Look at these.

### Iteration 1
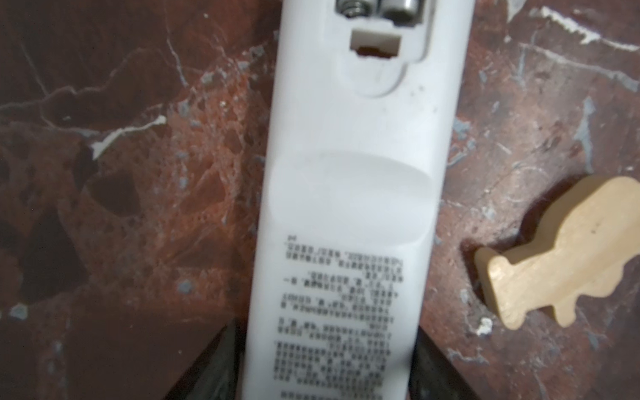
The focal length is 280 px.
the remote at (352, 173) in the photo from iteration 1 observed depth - 7.1 cm

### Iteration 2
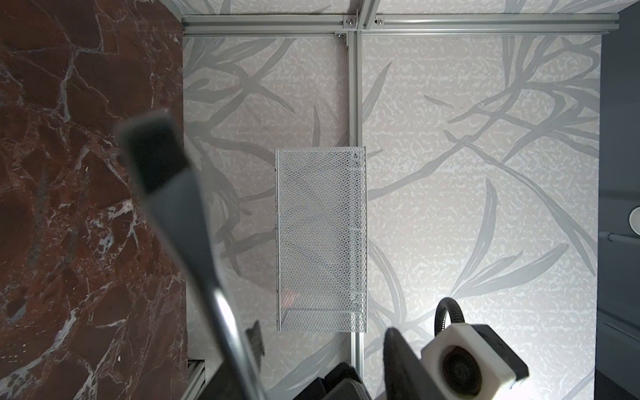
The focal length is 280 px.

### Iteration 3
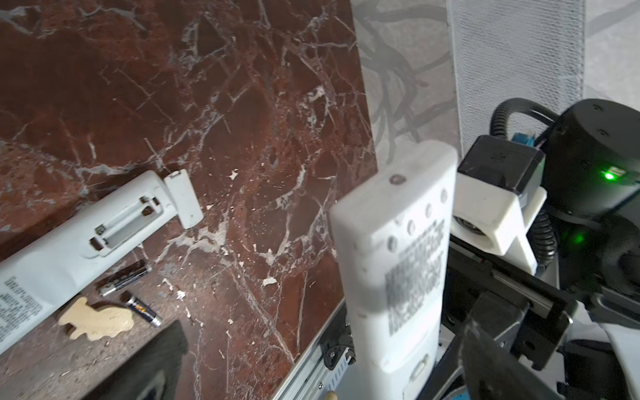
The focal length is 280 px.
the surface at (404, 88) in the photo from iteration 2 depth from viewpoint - 64.6 cm

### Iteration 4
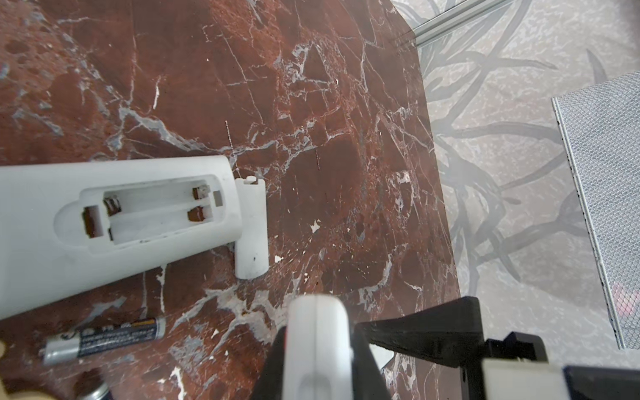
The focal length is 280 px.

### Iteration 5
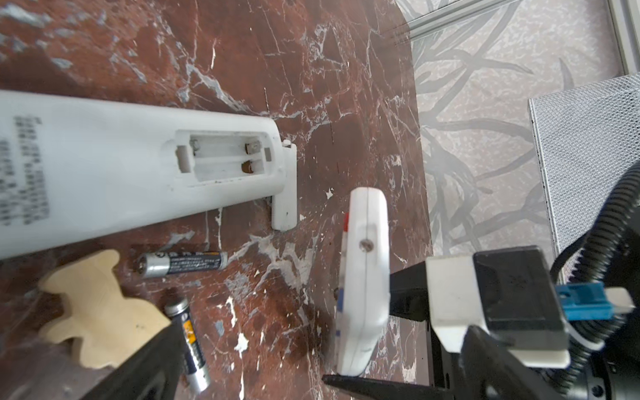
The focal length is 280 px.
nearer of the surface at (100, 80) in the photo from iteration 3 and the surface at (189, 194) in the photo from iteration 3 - The surface at (100, 80) in the photo from iteration 3
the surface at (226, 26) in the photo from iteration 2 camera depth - 60.9 cm
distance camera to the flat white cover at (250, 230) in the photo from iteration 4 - 18.9 cm
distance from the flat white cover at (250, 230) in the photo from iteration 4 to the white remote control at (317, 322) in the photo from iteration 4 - 12.8 cm
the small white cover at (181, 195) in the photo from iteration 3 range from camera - 30.9 cm
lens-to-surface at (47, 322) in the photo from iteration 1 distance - 10.2 cm
